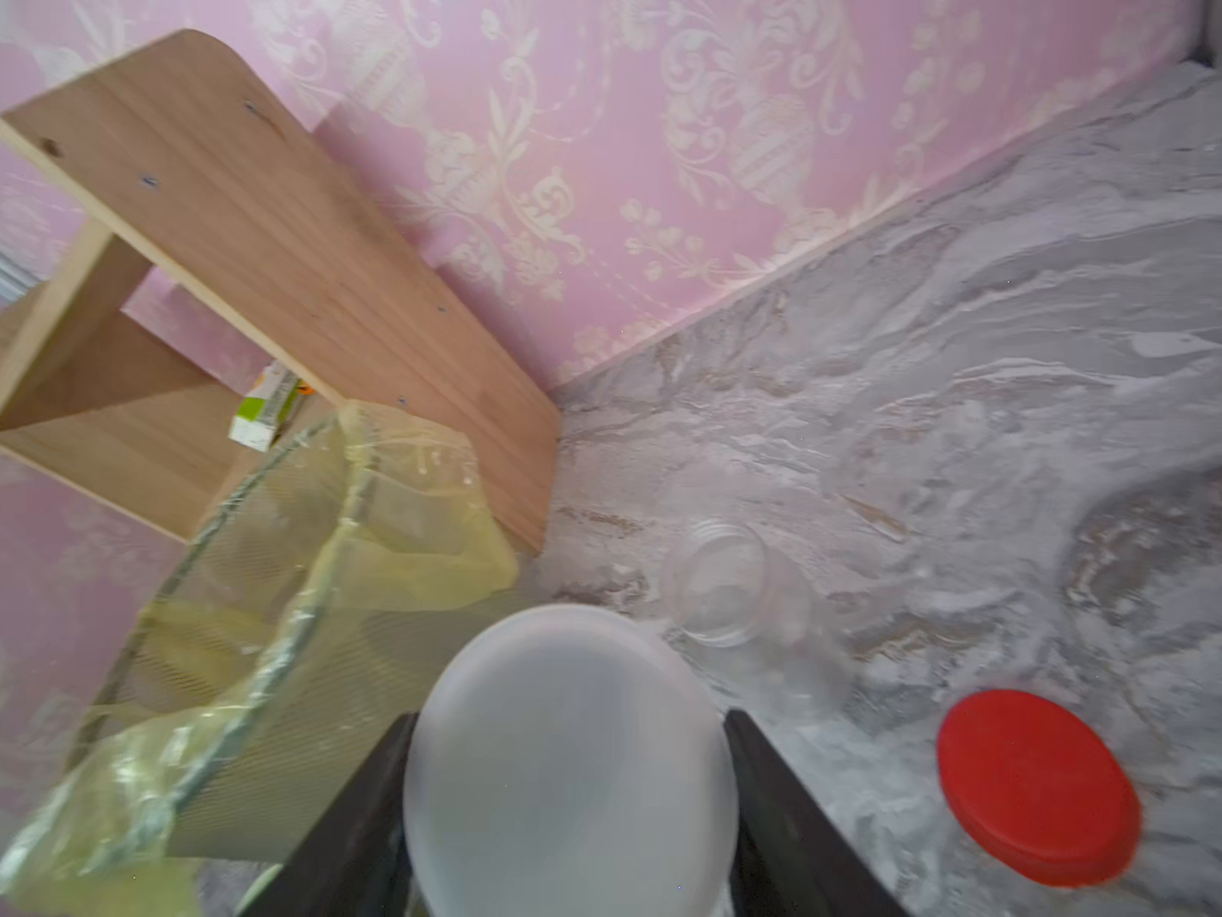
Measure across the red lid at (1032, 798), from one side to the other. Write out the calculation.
Physical span ≈ 7.0 cm
Opposite edges: (993, 857), (1084, 722)
Span in pixels = sqrt((1084 - 993)^2 + (857 - 722)^2) = 163 px
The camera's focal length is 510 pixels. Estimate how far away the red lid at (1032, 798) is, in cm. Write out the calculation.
Depth = focal length * physical span / span in pixels = 510 * 7.0 / 163 = 21.9 cm
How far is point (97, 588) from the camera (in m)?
0.68
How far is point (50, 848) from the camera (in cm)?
18.7
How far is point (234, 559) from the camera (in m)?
0.37
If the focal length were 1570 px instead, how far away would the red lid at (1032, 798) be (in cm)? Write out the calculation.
Depth = focal length * physical span / span in pixels = 1570 * 7.0 / 163 = 67.4 cm
